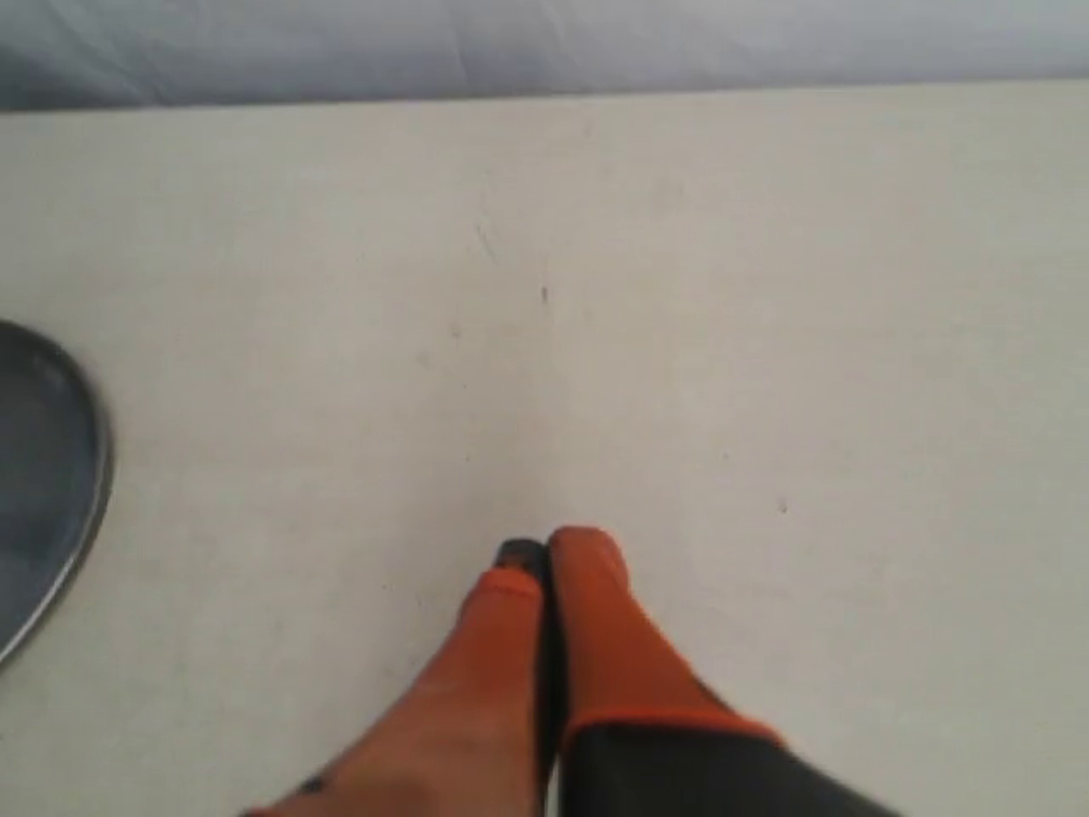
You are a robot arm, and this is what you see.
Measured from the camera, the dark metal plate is 47cm away.
